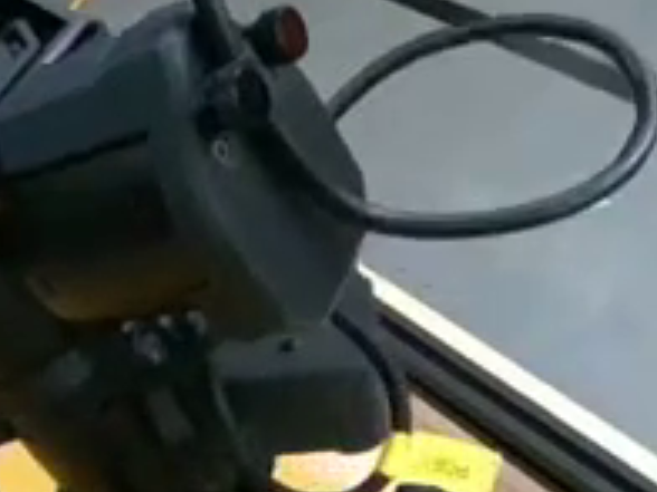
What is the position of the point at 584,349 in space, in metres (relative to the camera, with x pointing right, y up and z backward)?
(0.355, -0.153, -1.649)

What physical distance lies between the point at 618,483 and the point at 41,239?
29.3 centimetres

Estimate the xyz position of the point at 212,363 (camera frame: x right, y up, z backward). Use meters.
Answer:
(-0.033, -0.033, -0.307)

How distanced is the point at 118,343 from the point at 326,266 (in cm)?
6.8

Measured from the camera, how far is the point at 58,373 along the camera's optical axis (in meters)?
0.283

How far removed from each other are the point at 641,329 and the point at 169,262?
1.520 meters

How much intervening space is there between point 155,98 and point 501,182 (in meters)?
1.728

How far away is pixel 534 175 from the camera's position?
1935mm

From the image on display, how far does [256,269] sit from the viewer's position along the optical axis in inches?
9.18

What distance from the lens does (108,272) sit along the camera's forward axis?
24.2cm

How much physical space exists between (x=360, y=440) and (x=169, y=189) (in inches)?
4.93

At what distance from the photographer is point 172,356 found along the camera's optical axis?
0.295m

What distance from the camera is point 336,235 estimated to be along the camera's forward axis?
260 millimetres

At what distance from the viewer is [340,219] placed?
0.856 ft

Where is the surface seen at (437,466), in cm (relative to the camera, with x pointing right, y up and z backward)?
(3.9, -8.5, -42.3)

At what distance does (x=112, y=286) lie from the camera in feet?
0.806

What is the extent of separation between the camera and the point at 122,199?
231mm
